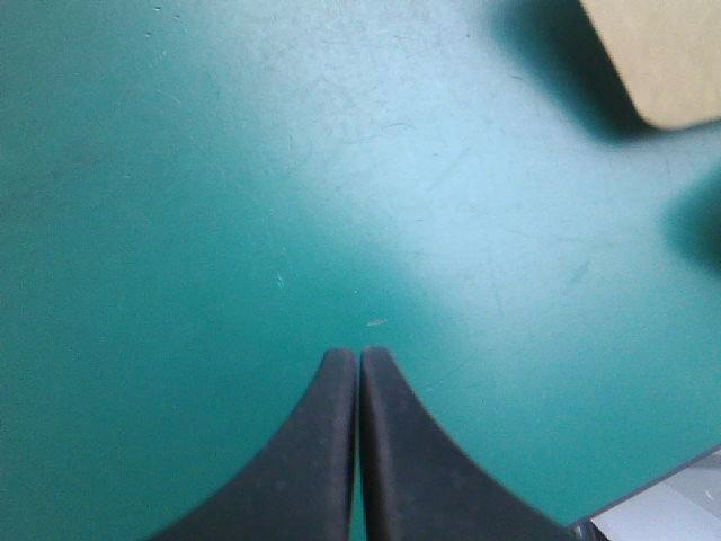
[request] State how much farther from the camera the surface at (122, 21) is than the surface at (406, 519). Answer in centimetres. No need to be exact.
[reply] 20
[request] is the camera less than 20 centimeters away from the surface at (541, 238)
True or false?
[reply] False.
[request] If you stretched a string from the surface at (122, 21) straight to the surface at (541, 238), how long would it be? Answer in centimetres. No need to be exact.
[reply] 22
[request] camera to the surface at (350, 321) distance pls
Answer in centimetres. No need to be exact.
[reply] 26
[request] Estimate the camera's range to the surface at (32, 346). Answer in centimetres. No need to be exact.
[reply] 26
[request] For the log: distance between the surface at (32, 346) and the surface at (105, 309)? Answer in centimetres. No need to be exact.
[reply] 4
